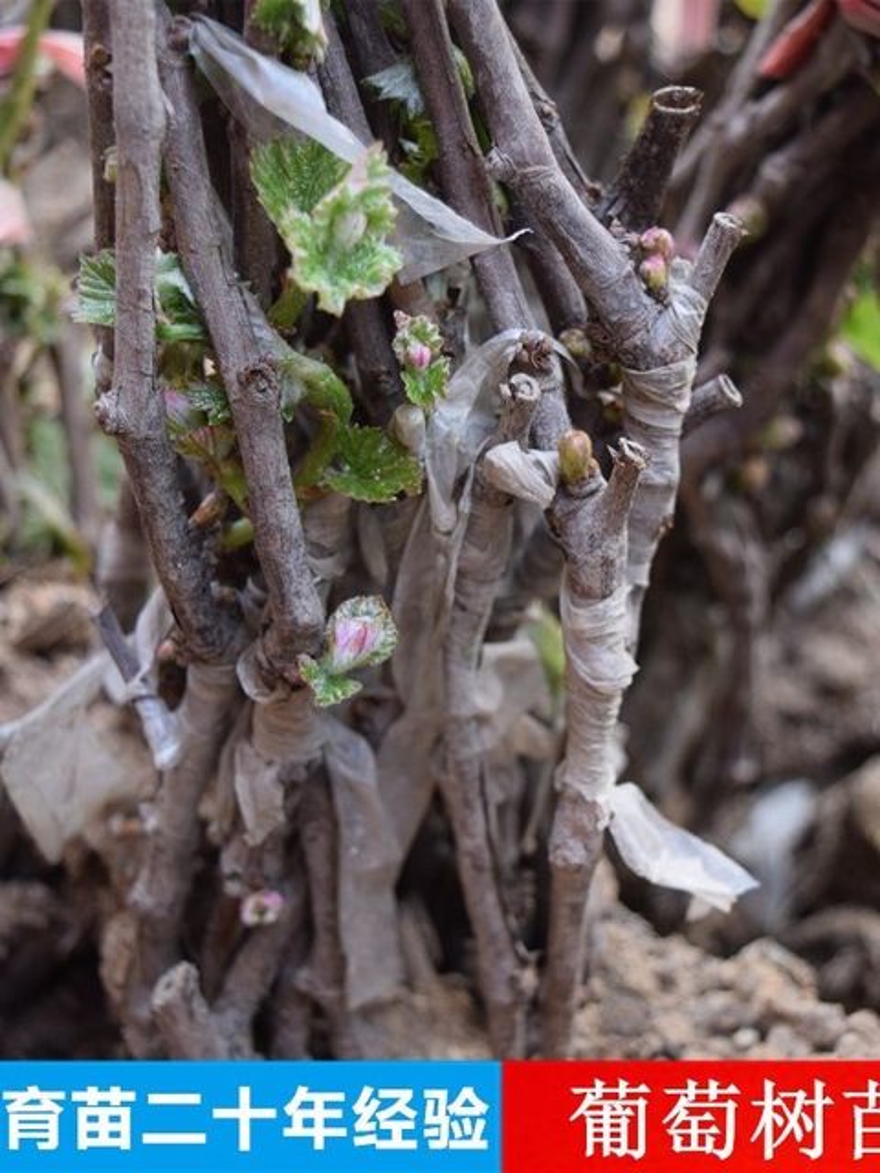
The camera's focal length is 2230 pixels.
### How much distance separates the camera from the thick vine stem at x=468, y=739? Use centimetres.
46.2cm

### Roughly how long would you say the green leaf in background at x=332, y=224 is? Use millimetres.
30mm

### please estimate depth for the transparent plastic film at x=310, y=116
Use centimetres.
37.1cm

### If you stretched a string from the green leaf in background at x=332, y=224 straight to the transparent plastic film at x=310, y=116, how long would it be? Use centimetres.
2.0cm

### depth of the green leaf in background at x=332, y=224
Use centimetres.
36.6cm

